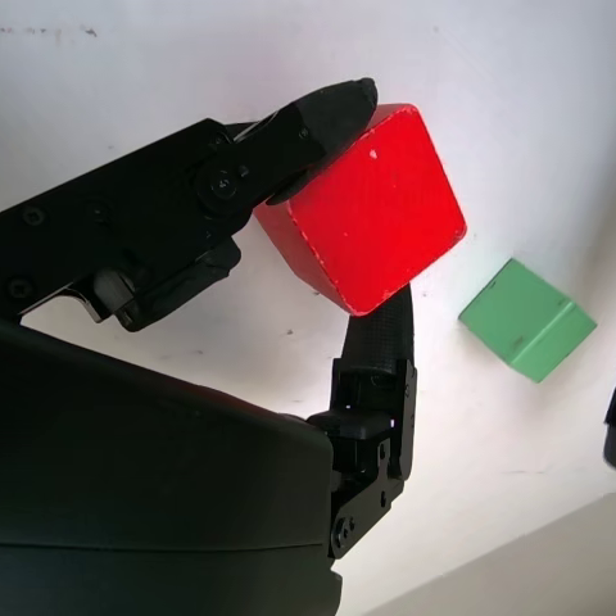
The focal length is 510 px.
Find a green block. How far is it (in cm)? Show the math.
Position in the image: (522, 317)
Endpoints: (487, 284), (565, 356)
Span in pixels = sqrt((565 - 487)^2 + (356 - 284)^2) = 106 px
Physical span ≈ 6.2 cm
Distance from the camera = focal length * physical span / span in pixels = 510 * 6.2 / 106 = 29.8 cm
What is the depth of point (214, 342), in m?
0.242
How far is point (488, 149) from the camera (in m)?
0.241
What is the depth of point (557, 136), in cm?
25.6
